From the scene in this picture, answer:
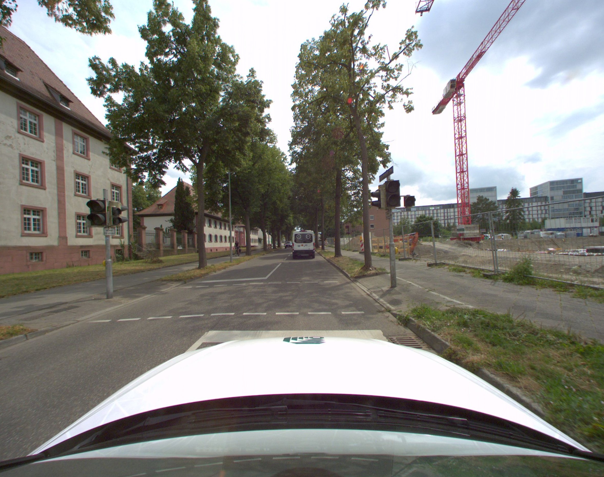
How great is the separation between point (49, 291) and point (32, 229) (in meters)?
15.6

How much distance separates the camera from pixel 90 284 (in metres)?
10.1

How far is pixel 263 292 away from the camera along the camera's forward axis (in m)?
7.78

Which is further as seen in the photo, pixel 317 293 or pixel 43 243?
pixel 43 243

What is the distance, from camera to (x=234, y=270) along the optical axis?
14871mm

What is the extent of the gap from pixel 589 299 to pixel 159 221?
50.0 metres

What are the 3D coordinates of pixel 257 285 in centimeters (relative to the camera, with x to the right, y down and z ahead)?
(-164, 170, 913)

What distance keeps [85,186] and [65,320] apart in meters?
21.3

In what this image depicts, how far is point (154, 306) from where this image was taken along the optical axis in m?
6.68

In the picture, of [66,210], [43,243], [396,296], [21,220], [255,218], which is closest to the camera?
[396,296]

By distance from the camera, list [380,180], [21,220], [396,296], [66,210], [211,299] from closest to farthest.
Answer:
[396,296]
[211,299]
[380,180]
[21,220]
[66,210]

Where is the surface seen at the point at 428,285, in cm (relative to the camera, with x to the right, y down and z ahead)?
(352, 129, 696)

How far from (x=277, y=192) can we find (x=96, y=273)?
78.5ft

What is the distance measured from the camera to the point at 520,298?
198 inches

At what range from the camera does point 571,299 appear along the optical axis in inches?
192

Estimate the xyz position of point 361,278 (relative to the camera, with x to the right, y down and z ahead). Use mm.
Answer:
(2278, 1516, 9607)

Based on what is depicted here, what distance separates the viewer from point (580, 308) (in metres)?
4.24

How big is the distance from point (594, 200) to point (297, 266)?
40.3 ft

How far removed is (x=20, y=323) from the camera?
4.86 metres

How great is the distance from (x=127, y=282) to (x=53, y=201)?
1379 cm

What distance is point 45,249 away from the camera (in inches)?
686

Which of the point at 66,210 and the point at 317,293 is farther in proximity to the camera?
the point at 66,210

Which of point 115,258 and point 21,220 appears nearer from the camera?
point 21,220
